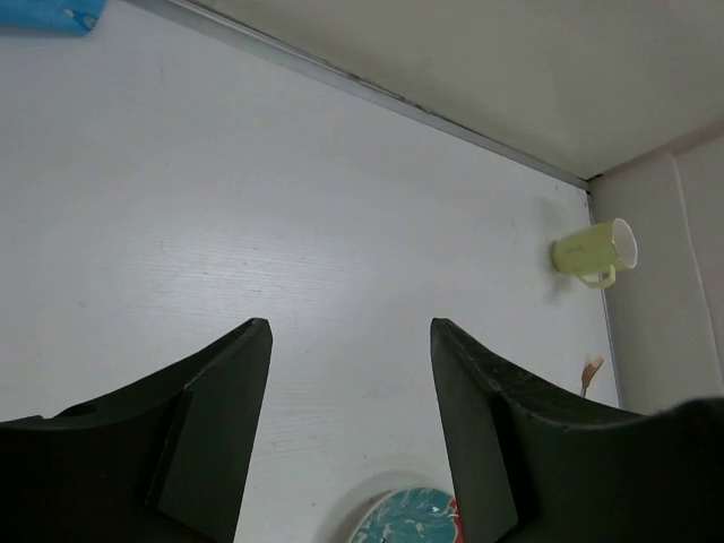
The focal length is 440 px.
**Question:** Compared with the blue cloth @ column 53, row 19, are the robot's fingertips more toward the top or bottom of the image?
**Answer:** Bottom

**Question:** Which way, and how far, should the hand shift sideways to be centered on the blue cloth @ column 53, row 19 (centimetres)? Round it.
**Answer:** Left 25 centimetres

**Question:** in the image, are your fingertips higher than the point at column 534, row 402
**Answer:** Yes

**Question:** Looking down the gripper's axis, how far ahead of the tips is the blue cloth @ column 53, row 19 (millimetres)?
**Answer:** Around 317 millimetres

